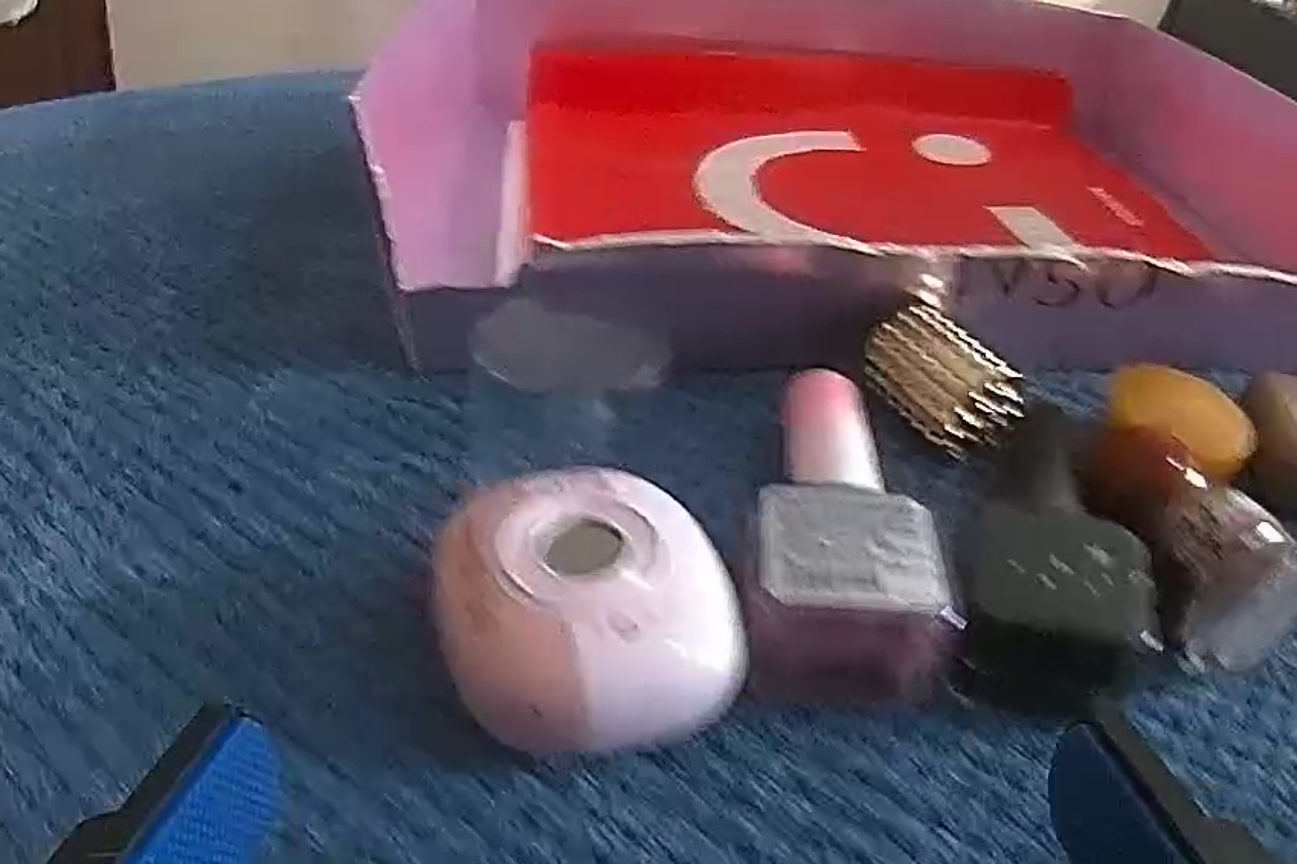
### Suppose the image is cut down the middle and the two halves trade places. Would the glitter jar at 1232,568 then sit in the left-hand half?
Yes.

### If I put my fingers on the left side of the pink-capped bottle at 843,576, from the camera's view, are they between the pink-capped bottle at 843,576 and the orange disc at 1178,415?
No.

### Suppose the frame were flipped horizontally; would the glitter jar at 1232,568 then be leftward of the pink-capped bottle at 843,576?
Yes.

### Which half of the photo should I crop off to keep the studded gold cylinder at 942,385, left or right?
Left.

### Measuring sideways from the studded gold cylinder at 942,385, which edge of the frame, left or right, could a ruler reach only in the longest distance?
Left.

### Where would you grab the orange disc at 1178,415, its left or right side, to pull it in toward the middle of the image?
Left.

